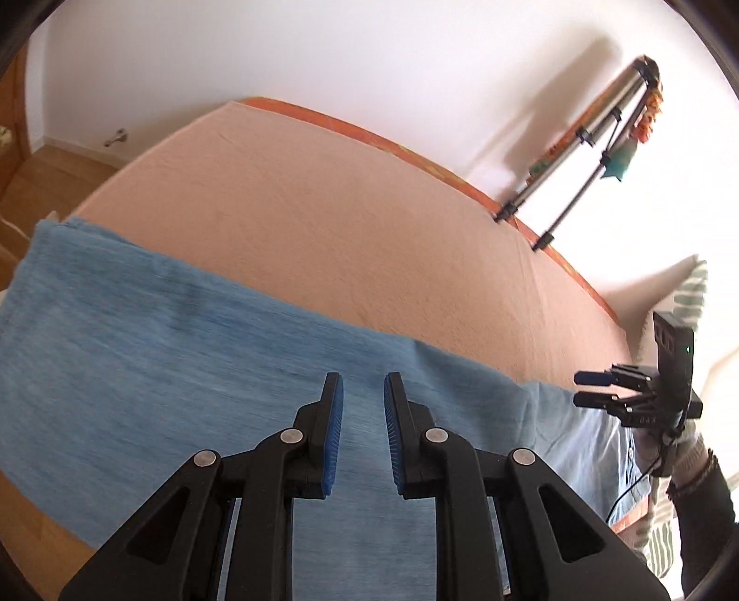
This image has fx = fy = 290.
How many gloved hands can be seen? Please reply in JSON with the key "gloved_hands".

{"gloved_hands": 1}

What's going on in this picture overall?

A large piece of blue fabric is spread across a peach-covered surface that looks like a bed, next to a white wall. Black gripper jaws reach in from the bottom, while a gloved hand on the right holds another black gripper near the fabric. Part of a wooden floor shows on the left.

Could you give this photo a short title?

Blue fabric on a peach bed

Tell me how far into the scene the spot at (302, 116) sits, measured from the camera. Answer in a sentence.

I'd estimate 43.9 cm.

Checking: how far is the peach-covered bed near (350, 221) from the spot at (349, 309)? Tell me briefly.

Estimated: 11.6 cm.

